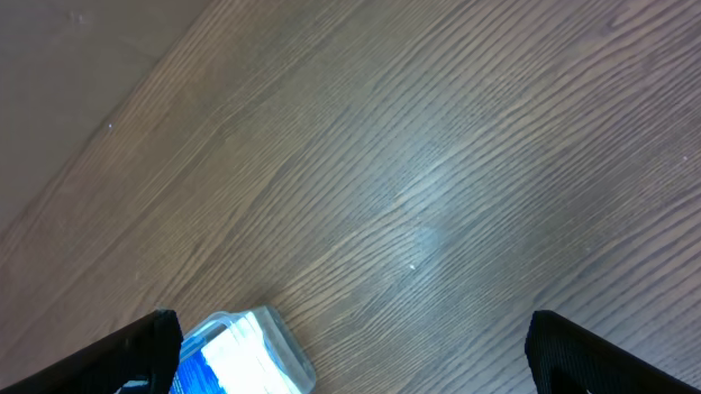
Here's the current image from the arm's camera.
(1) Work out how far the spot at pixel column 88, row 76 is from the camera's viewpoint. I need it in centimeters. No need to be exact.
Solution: 48
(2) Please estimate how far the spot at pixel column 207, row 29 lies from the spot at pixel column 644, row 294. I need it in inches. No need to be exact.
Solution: 23
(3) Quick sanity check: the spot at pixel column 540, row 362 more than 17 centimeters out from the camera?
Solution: no
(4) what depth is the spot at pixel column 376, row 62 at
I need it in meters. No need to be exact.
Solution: 0.42
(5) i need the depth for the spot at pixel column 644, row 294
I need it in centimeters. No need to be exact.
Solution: 33
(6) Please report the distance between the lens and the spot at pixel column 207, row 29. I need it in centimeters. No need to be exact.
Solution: 50
